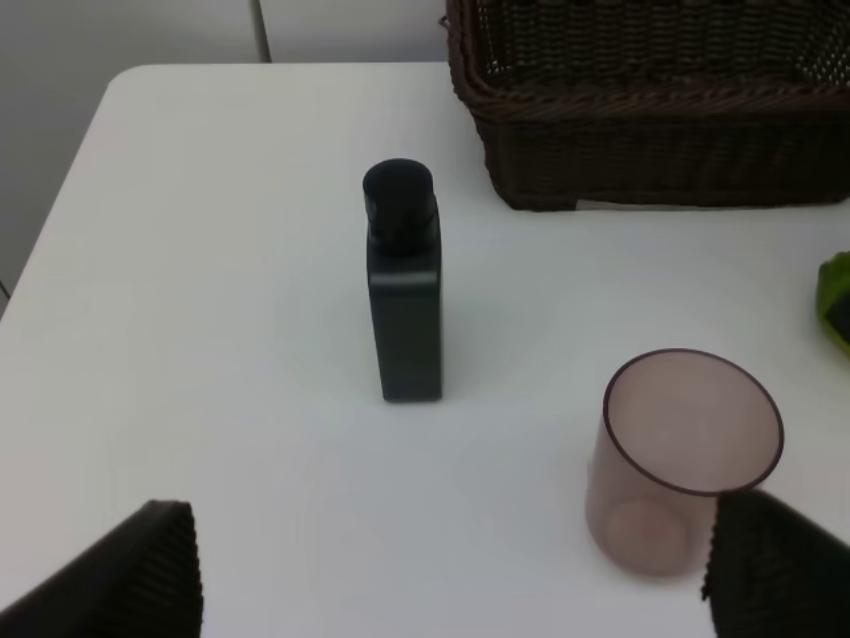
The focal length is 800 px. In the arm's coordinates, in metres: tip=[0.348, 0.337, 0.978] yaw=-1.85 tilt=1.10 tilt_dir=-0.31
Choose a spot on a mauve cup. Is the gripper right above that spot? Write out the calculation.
Mauve cup: at (684, 459)
Spot straight below the gripper: below the image
Gap right in the image ~ 0.122 m
Gap up in the image ~ 0.130 m
Image right, in the arm's axes = (cos(yaw), sin(yaw)) = (cos(-1.85), sin(-1.85)) = (-0.276, -0.961)
Image up, in the arm's axes = (-sin(yaw), cos(yaw)) = (0.961, -0.276)
Move = gap right * image right + gap up * image up = 0.122 * (-0.276, -0.961) + 0.130 * (0.961, -0.276) = (0.091, -0.153) m
Goal = tip + move = (0.348, 0.337) + (0.091, -0.153) = (0.439, 0.184) m
Distance to move = sqrt(0.091**2 + (-0.153)**2) = 0.178 m
Lined up (within 0.02 m)? 0.178 >= 0.02, so no
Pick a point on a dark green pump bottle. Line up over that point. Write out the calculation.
Dark green pump bottle: at (401, 287)
Spot straight below the gripper: below the image
Gap right in the image ~ -0.007 m
Gap up in the image ~ 0.183 m
Image right, in the arm's axes = (cos(yaw), sin(yaw)) = (cos(-1.85), sin(-1.85)) = (-0.276, -0.961)
Image up, in the arm's axes = (-sin(yaw), cos(yaw)) = (0.961, -0.276)
Move = gap right * image right + gap up * image up = -0.007 * (-0.276, -0.961) + 0.183 * (0.961, -0.276) = (0.178, -0.044) m
Goal = tip + move = (0.348, 0.337) + (0.178, -0.044) = (0.526, 0.293) m
Distance to move = sqrt(0.178**2 + (-0.044)**2) = 0.183 m
Lined up to begin with (within 0.02 m)? 0.183 >= 0.02, so no
